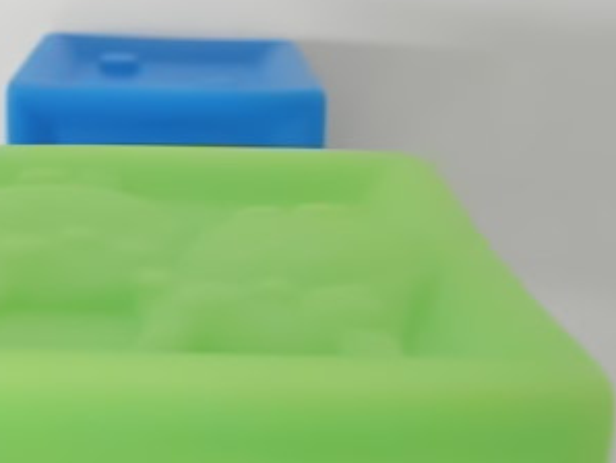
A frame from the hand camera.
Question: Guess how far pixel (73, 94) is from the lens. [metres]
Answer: 0.171

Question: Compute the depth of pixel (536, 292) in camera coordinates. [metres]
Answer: 0.246

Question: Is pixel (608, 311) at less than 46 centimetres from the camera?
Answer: Yes

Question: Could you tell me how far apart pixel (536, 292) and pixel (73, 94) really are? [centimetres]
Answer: 12.3

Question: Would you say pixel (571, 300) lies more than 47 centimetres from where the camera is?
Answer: No

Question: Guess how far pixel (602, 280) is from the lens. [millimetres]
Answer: 247

